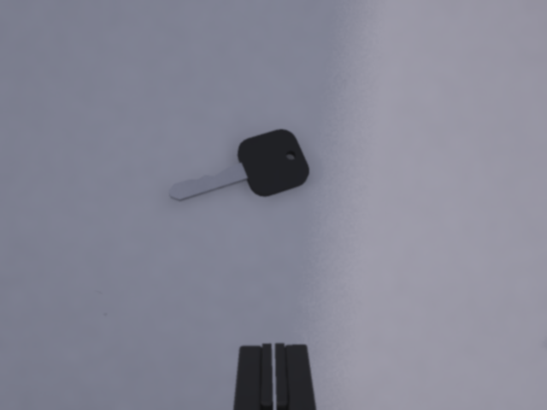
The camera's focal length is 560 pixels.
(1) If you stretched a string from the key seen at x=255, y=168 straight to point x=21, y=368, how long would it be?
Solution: 11.2 centimeters
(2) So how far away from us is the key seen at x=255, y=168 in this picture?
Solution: 22.7 centimeters
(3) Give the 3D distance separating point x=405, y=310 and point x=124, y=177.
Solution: 12.3 centimeters
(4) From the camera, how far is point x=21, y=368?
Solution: 19.3 centimeters
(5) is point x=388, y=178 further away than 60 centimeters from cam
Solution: no
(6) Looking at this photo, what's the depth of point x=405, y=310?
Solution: 21.8 centimeters
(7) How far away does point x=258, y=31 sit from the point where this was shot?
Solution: 25.5 centimeters
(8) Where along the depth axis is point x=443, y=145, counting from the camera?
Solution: 24.6 centimeters
